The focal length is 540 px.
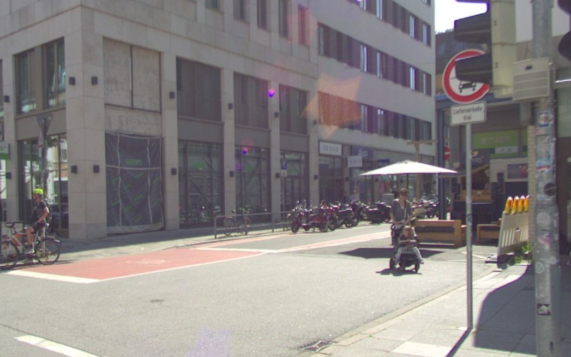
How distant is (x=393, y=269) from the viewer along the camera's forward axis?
11771 millimetres

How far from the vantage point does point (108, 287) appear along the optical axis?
9594mm

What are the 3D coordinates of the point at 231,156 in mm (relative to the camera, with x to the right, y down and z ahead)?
(-2752, -1063, 27234)

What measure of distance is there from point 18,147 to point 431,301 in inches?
797

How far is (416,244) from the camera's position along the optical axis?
11993 millimetres

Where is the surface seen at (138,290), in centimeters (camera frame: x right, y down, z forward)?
(-261, 192, 932)

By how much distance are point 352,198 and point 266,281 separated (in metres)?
25.1

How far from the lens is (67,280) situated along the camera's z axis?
1063 centimetres

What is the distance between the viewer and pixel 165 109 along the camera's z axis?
2355 cm

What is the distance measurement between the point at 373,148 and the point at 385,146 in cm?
213

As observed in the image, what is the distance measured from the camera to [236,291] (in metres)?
9.22

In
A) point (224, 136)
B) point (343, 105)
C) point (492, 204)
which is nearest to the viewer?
point (492, 204)

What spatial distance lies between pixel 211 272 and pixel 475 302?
5.43 m

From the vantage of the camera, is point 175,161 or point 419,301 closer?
point 419,301

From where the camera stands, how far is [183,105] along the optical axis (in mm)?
24765

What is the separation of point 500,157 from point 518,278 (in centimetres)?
1339

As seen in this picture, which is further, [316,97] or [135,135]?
[316,97]

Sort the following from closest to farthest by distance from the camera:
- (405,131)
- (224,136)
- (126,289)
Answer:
(126,289) < (224,136) < (405,131)

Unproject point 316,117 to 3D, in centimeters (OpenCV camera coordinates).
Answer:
(184, -369, 3464)

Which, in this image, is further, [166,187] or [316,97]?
[316,97]

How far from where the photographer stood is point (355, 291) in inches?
361

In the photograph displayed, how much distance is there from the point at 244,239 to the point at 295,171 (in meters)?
12.1

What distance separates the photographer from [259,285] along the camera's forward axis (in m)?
9.77
